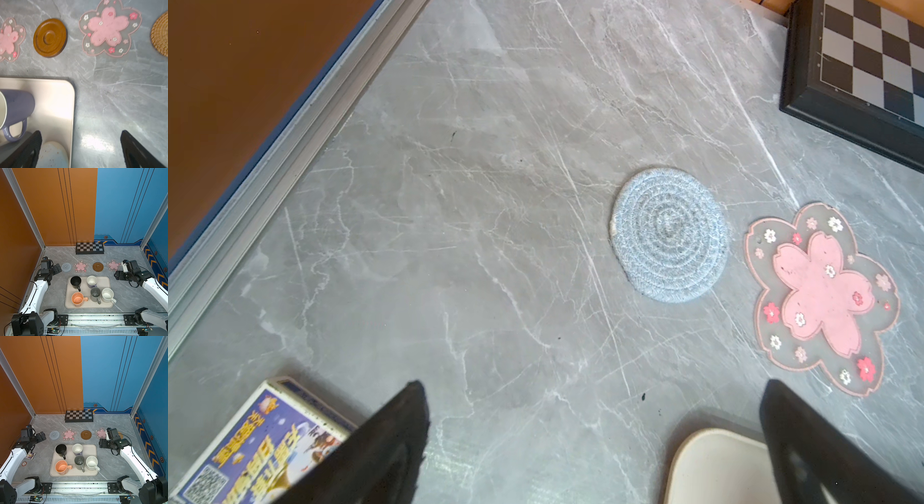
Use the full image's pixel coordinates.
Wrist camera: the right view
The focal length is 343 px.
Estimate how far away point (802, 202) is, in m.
0.33
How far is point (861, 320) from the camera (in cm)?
30.1
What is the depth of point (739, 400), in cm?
26.1
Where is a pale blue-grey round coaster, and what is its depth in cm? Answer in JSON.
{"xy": [669, 233], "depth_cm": 28.7}
